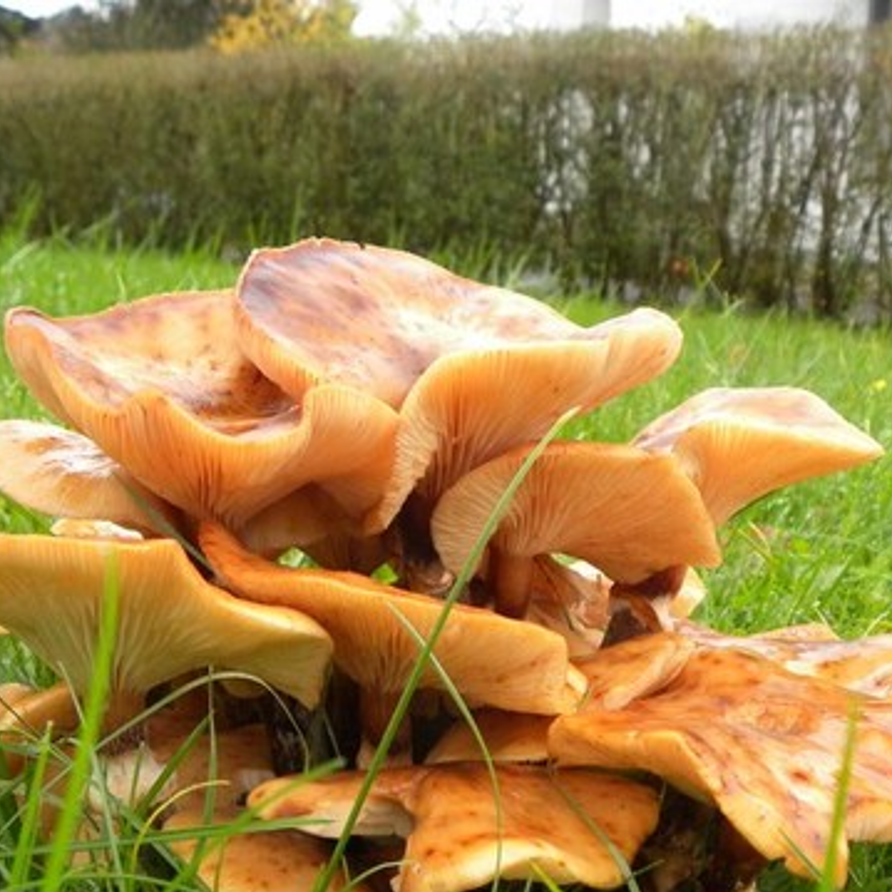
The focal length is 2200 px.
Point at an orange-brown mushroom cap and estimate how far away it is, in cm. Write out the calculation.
Location: (436, 349)
Edge pixels: (242, 304), (659, 373)
Span in pixels = sqrt((659 - 242)**2 + (373 - 304)**2) = 423 px
Real span ~ 9.2 cm
Distance from the camera = focal length * real span / span in pixels = 2200 * 9.2 / 423 = 47.8 cm
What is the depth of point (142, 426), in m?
0.452
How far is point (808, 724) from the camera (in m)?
0.452
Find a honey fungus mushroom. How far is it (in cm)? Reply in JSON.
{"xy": [480, 667], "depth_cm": 45.5}
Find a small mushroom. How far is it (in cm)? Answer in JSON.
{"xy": [78, 605], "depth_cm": 45.4}
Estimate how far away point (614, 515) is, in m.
0.490
